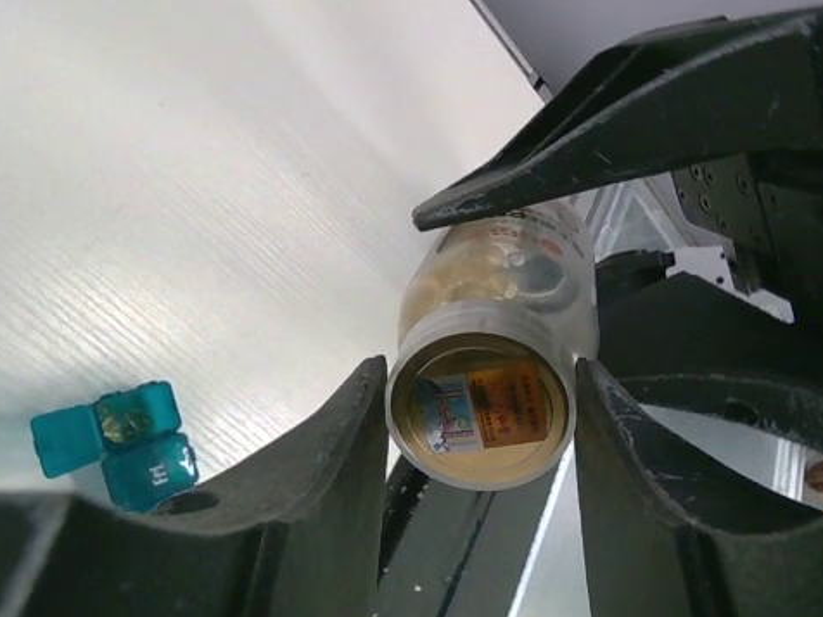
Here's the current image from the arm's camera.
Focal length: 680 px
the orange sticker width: 1.4 centimeters
